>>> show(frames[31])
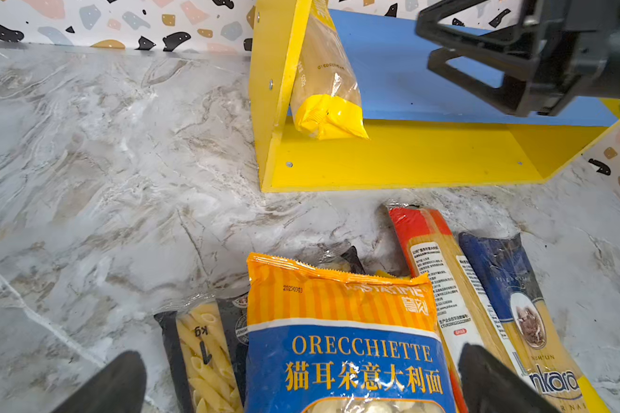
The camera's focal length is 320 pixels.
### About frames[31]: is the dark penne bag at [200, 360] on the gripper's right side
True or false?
false

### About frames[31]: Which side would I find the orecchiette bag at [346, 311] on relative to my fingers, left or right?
right

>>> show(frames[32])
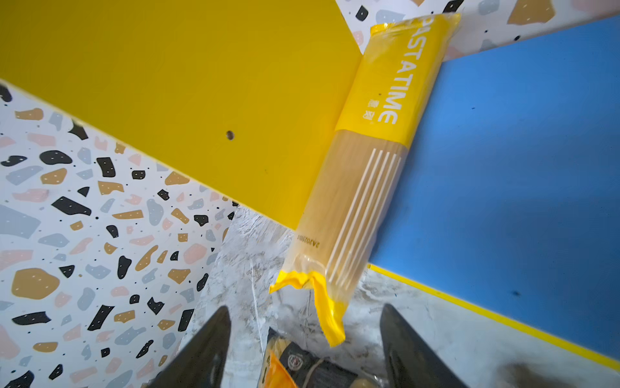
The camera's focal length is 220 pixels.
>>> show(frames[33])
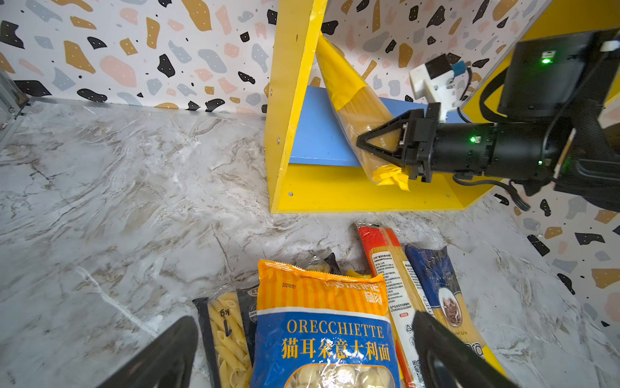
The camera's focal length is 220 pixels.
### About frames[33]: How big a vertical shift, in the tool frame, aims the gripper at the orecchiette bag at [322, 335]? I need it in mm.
down: 129 mm

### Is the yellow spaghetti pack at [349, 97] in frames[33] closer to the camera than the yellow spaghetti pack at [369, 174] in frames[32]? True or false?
false

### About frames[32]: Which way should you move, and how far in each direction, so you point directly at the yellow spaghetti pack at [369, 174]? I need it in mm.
right: 54 mm, up: 20 mm

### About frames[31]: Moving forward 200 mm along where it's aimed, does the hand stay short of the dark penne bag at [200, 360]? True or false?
false

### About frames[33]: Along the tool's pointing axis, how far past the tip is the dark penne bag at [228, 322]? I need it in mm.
121 mm

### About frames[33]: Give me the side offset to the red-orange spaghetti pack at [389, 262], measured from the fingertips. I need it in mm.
right: 148 mm

